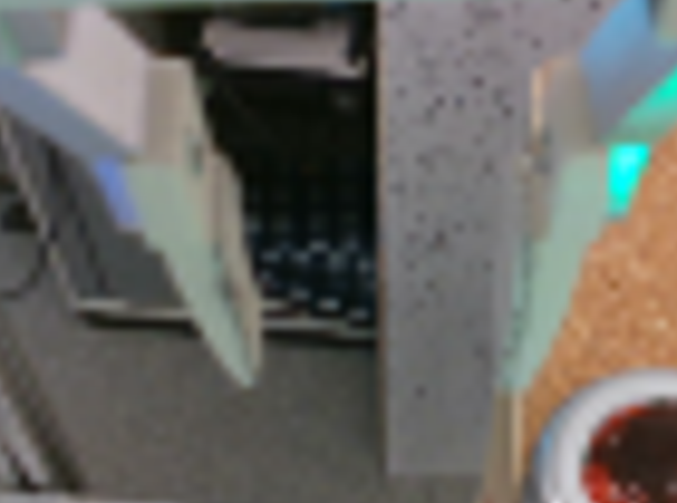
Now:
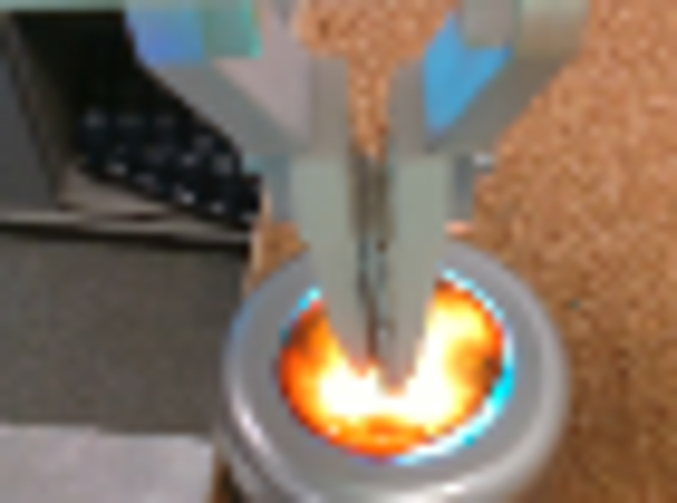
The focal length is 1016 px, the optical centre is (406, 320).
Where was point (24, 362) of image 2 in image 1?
[151, 450]
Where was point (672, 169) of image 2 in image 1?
out of view
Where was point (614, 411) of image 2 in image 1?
out of view
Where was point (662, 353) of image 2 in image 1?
out of view
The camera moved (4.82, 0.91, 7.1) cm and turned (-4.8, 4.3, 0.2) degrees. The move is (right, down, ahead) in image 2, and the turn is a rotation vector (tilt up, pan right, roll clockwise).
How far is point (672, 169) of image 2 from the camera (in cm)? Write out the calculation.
In image 1: out of view, so can't triangulate
Depth by eye ≈ 26.8 cm
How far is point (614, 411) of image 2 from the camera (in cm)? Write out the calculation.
In image 1: out of view, so can't triangulate
Depth by eye ≈ 22.8 cm
